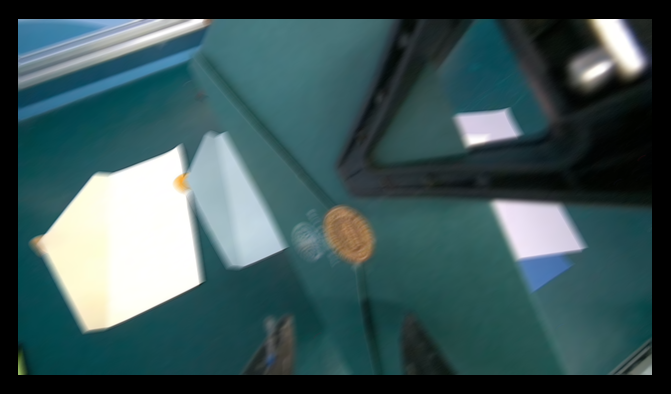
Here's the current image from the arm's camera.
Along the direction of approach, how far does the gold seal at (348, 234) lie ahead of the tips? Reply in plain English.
Along where the gripper points, the separation between its tips and the gold seal at (348, 234) is 27 mm.
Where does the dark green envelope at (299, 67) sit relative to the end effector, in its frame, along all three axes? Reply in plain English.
Expressed in the hand's own frame, the displacement to the dark green envelope at (299, 67) is 20 mm to the left, 85 mm up and 48 mm forward.
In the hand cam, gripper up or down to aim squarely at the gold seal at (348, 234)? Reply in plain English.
In the wrist camera image, pointing straight at the gold seal at (348, 234) requires the gripper to move up.
